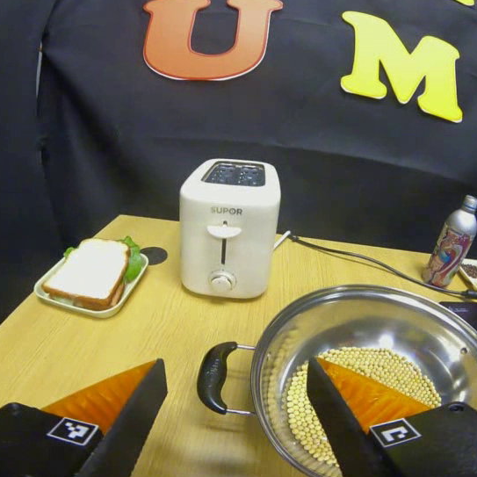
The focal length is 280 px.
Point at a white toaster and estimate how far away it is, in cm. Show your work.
Location: (229, 191)
Opposite edges: (180, 224), (275, 231)
Size in pixels = √((275 - 180)² + (231 - 224)²) = 95 px
Physical size ≈ 10.7 cm
Distance = focal length · physical size / size in pixels = 280 · 10.7 / 95 = 31.5 cm
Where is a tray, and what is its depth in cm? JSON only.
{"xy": [46, 296], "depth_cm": 29.8}
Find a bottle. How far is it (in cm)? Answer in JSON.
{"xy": [459, 230], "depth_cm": 35.9}
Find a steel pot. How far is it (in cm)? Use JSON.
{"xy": [357, 314], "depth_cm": 29.7}
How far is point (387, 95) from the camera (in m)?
0.483
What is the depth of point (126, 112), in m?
0.497
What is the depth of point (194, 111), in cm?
50.7
